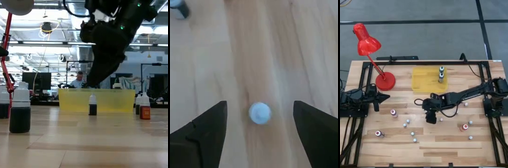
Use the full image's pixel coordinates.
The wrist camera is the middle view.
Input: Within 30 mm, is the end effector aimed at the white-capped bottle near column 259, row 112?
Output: yes
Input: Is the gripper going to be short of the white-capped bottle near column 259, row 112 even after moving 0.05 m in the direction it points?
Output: no
